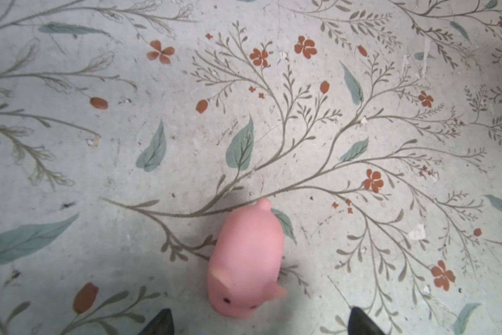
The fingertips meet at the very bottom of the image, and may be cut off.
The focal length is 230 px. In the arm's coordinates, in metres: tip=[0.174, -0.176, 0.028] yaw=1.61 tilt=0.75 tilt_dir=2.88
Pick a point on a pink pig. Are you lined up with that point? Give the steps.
Pink pig: pixel (245, 260)
Going straight down, the gripper lands at: (248, 312)
Offset right in the image ≈ -0.007 m
Offset up in the image ≈ 0.023 m
Image right, in the arm's axes = (cos(yaw), sin(yaw)) = (cos(1.61), sin(1.61)) = (-0.039, 0.999)
Image up, in the arm's axes = (-sin(yaw), cos(yaw)) = (-0.999, -0.039)
Move = offset right × image right + offset up × image up = -0.007 × (-0.039, 0.999) + 0.023 × (-0.999, -0.039) = (-0.023, -0.008) m
Goal = tip + move = (0.174, -0.176) + (-0.023, -0.008) = (0.151, -0.184) m
Length of the move = √((-0.023)² + (-0.008)²) = 0.024 m
Lined up (within 0.02 m)? 0.024 ≥ 0.02, so no
